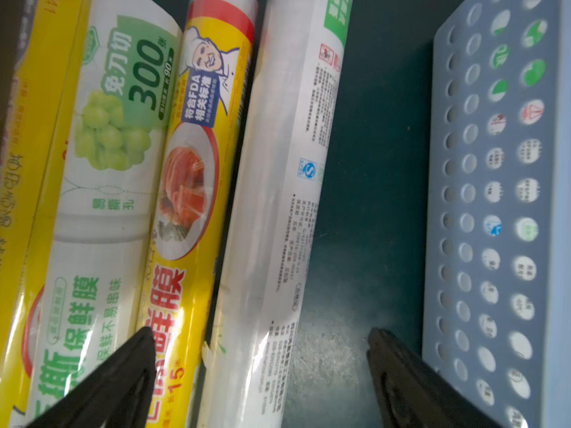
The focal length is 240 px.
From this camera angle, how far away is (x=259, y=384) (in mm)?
121

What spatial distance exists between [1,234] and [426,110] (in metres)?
0.264

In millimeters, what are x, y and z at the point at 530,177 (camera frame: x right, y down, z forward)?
(95, -13, 103)

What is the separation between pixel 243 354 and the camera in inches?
4.73

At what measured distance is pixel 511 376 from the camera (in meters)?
0.110

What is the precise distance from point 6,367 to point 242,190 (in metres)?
0.156

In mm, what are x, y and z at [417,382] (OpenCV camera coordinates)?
(38, 46, 75)

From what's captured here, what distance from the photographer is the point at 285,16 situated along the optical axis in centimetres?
11.8

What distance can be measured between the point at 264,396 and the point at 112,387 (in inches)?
3.16

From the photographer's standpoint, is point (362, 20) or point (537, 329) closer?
point (537, 329)

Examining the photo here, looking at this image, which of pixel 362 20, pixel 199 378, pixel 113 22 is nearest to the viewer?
pixel 113 22

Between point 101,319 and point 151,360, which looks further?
point 101,319

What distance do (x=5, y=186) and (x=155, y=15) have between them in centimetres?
11.5

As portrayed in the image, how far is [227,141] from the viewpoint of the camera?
129 millimetres

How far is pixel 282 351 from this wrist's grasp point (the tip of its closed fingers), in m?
0.035

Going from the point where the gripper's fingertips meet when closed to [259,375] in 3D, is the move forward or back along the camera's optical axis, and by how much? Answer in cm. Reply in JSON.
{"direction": "forward", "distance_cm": 2.5}

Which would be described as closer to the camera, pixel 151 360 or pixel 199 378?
pixel 151 360

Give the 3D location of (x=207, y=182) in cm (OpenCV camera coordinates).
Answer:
(-4.2, -1.6, 12.4)

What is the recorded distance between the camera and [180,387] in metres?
0.129

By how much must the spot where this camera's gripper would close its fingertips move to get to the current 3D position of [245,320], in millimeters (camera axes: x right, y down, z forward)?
(-12, 2, 24)

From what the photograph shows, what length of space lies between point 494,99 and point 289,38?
100mm

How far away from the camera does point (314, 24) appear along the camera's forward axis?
0.116m

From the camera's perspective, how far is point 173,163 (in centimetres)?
12.1

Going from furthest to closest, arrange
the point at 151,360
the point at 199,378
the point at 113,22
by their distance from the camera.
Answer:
the point at 199,378 → the point at 113,22 → the point at 151,360

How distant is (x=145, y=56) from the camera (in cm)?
11.4

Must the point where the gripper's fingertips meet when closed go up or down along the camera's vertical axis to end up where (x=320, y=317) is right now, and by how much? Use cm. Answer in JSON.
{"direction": "down", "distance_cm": 1.9}

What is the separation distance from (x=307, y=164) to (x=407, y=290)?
0.381 ft
